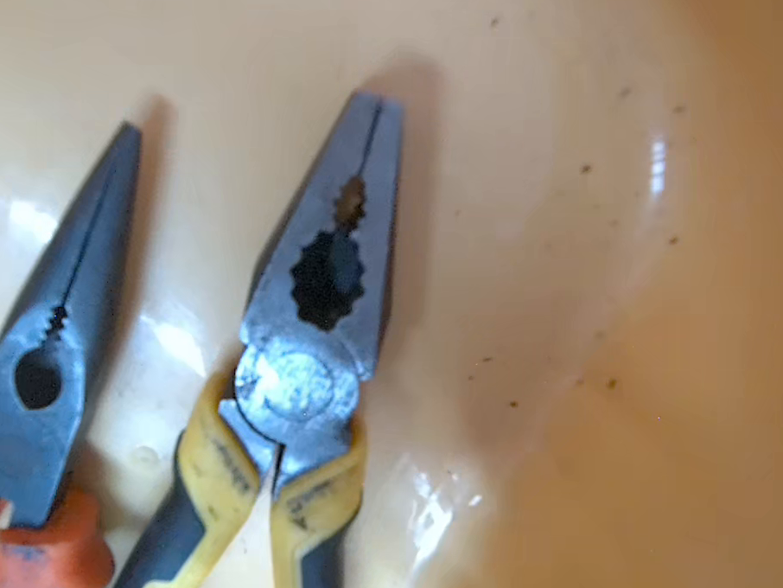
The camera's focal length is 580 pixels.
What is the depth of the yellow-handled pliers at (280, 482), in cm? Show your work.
Physical span ≈ 3.3 cm
Edge pixels: (175, 455), (360, 504)
Span in pixels = √((360 - 175)² + (504 - 455)²) = 191 px
Depth = focal length × physical span / span in pixels = 580 × 3.3 / 191 = 10.0 cm
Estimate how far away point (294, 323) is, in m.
0.091
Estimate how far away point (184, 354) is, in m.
0.114
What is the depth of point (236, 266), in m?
0.108
